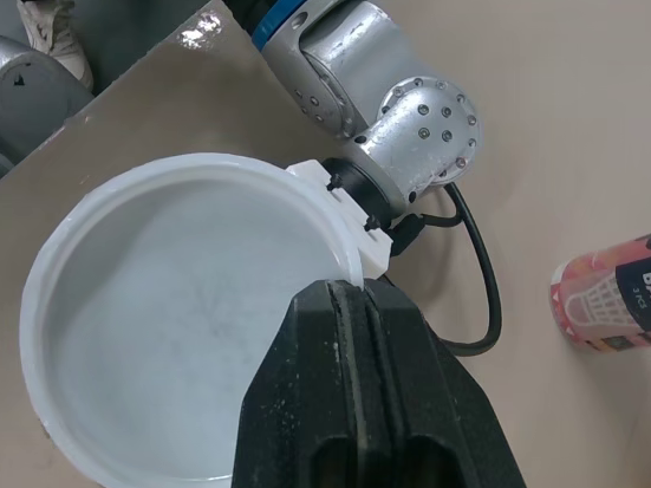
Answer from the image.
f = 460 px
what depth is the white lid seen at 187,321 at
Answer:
Looks like 10.9 centimeters.
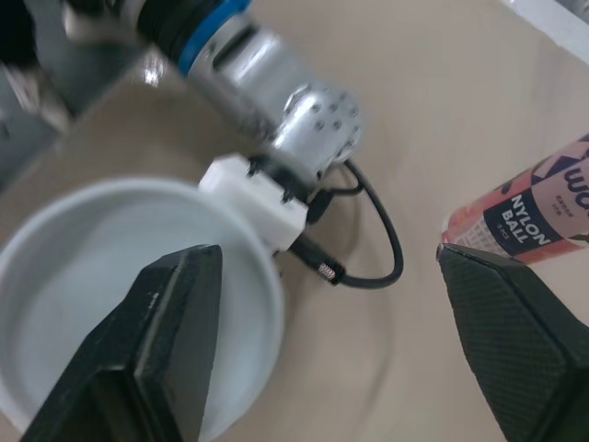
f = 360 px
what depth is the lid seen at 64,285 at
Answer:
Looks like 9.1 centimeters.
